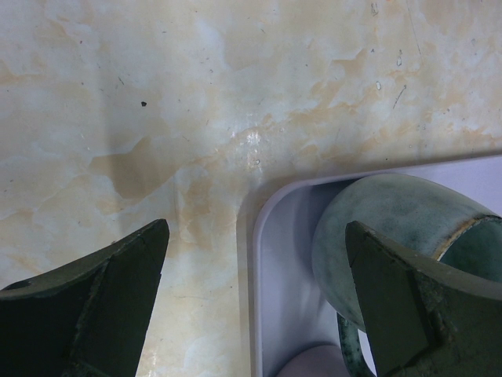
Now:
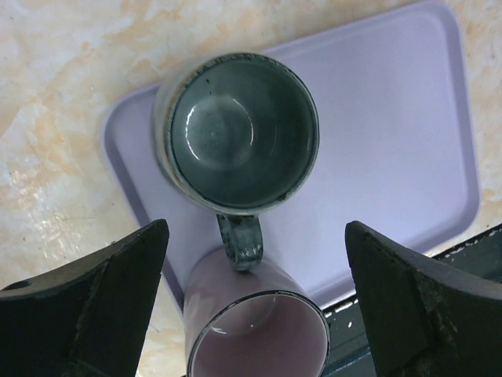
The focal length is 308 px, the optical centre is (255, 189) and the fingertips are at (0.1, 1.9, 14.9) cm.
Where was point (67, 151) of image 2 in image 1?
[208, 223]
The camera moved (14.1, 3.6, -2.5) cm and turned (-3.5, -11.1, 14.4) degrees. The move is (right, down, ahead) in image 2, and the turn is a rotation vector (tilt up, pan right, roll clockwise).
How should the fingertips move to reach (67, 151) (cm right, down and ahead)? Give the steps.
In image 1: (208, 223)
Lens distortion: small
Without the rotation = (208, 223) rotated by (3.5, 11.1, -14.4) degrees = (275, 207)
Parallax in x = 275 - 67 = 208 px
Pixels from centre = 275 - 255 = 20 px
Depth = (focal length * move right - pixels from centre * move ahead) / parallax = (308 * 14.1 - 20 * (-2.5)) / 208 = (4342.8 - (-50)) / 208 = 4392.8 / 208 = 21.1 cm
Right of the camera: about -13.1 cm
Down from the camera: about -2.6 cm
From the fingertips = (right, down, depth) - fingertips = (-13.1, -2.6, 21.1) - (0.1, 1.9, 14.9) = (-13.2, -4.5, 6.2) cm
Would the fingertips close on that exact spot? no
